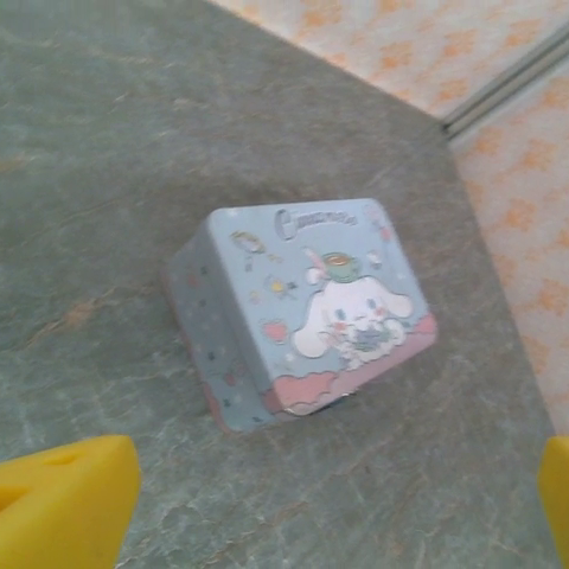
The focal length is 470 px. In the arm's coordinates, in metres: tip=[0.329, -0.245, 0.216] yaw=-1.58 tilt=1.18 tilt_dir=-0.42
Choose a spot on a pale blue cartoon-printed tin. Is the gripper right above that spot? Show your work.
Pale blue cartoon-printed tin: pixel (299, 302)
Going straight down, the gripper lands at: (51, 526)
Offset right in the image ≈ 0.084 m
Offset up in the image ≈ 0.123 m
Image right, in the arm's axes = (cos(yaw), sin(yaw)) = (cos(-1.58), sin(-1.58)) = (-0.009, -1.000)
Image up, in the arm's axes = (-sin(yaw), cos(yaw)) = (1.000, -0.009)
Move = offset right * image right + offset up * image up = 0.084 * (-0.009, -1.000) + 0.123 * (1.000, -0.009) = (0.122, -0.085) m
New position = tip + move = (0.329, -0.245) + (0.122, -0.085) = (0.451, -0.330) m
Distance to move = sqrt(0.122^2 + (-0.085)^2) = 0.149 m
Lined up (within 0.02 m)? 0.149 >= 0.02, so no
